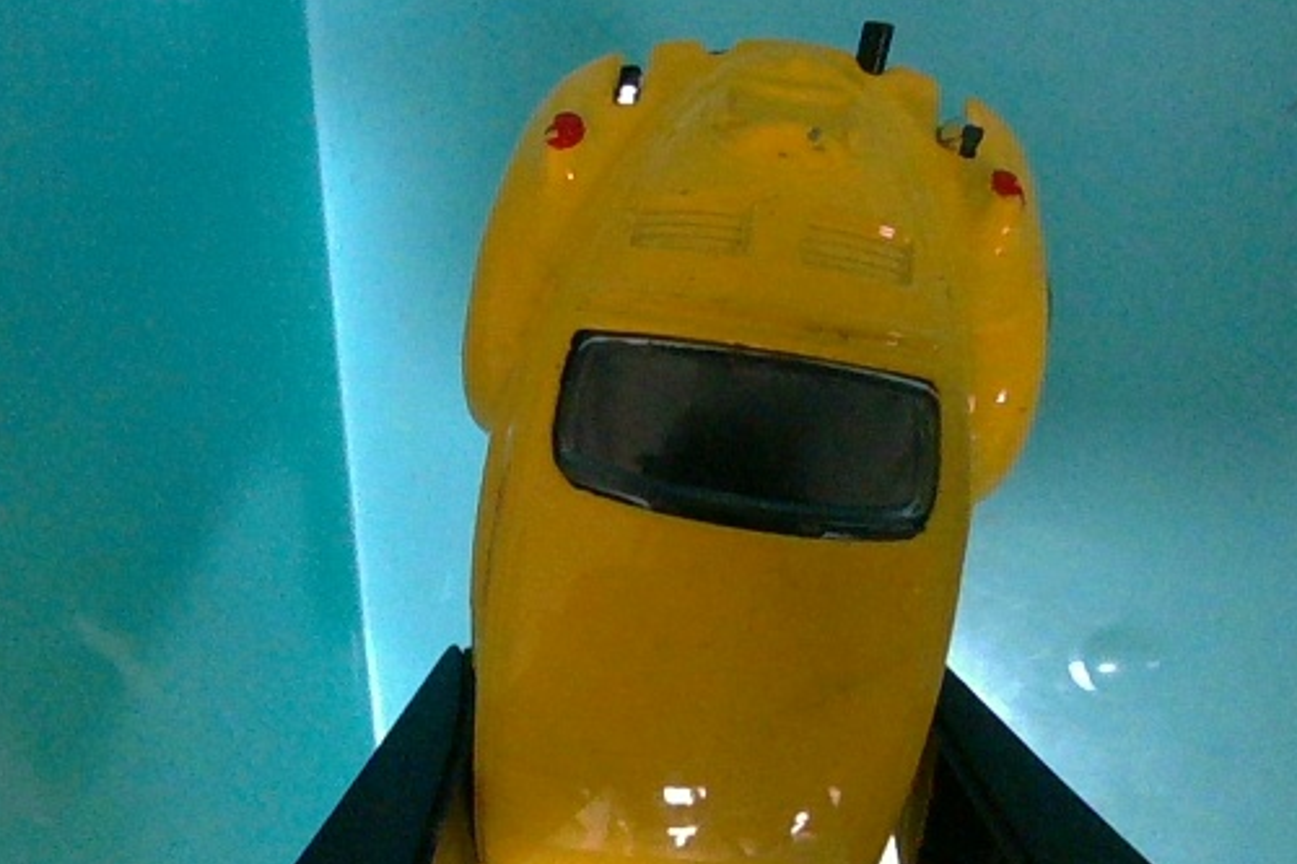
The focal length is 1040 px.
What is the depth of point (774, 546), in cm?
7.3
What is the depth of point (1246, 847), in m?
0.135
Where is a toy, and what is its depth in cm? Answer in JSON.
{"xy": [758, 320], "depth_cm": 7.3}
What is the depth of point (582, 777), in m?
0.077
